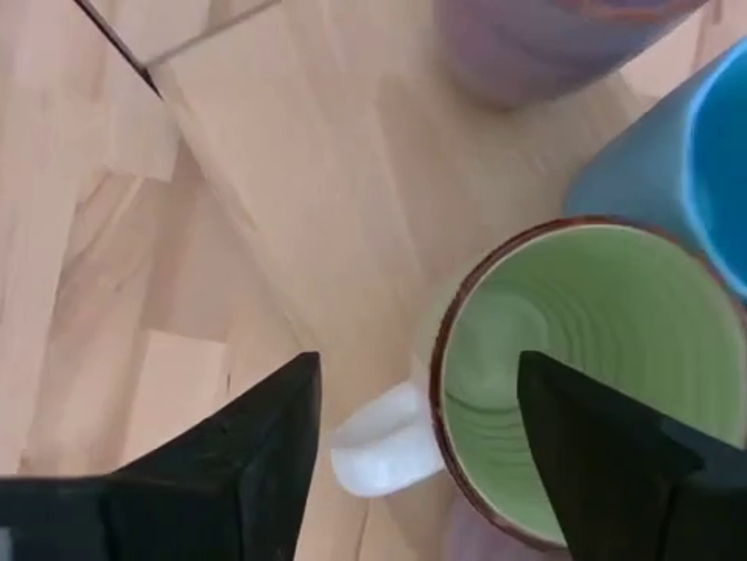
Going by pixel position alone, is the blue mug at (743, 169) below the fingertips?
no
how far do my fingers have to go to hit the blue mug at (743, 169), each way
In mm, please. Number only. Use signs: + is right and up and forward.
(142, 27, 116)
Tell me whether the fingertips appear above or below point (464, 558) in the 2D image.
above
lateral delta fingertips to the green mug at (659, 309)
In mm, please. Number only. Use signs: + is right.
74
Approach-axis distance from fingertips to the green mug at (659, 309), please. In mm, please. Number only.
42
